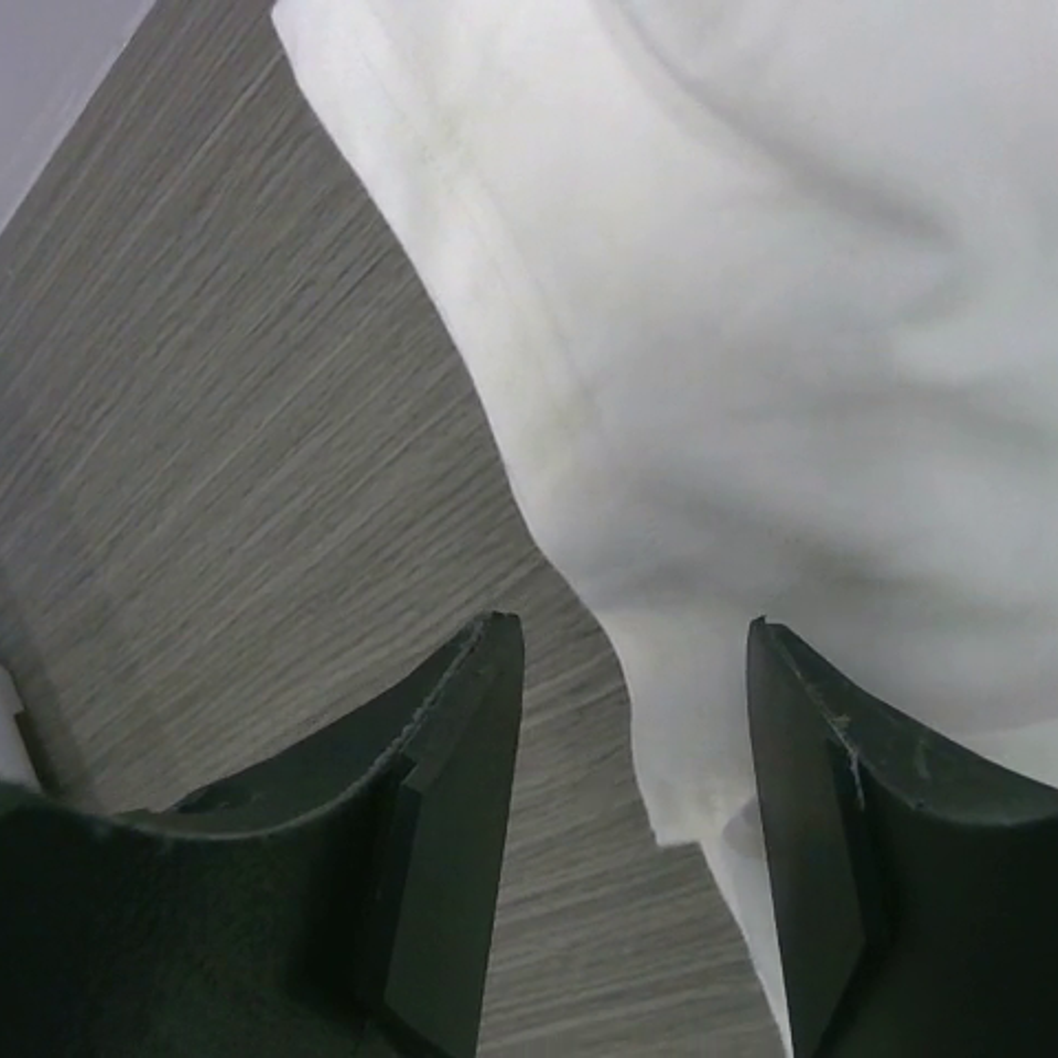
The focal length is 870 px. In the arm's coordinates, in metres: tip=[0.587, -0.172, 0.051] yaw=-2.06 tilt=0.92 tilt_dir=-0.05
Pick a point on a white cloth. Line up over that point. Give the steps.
White cloth: pixel (911, 331)
Spot straight below the gripper: (686, 621)
Gap right in the picture ≈ 0.043 m
Gap up in the picture ≈ 0.052 m
Picture right, in the arm's axes = (cos(yaw), sin(yaw)) = (cos(-2.06), sin(-2.06)) = (-0.470, -0.883)
Picture up, in the arm's axes = (-sin(yaw), cos(yaw)) = (0.883, -0.470)
Move = gap right × picture right + gap up × picture up = 0.043 × (-0.470, -0.883) + 0.052 × (0.883, -0.470) = (0.026, -0.062) m
New position = tip + move = (0.587, -0.172) + (0.026, -0.062) = (0.613, -0.234) m
Length of the move = √(0.026² + (-0.062)²) = 0.067 m
Lined up already (within 0.02 m)? 0.067 ≥ 0.02, so no
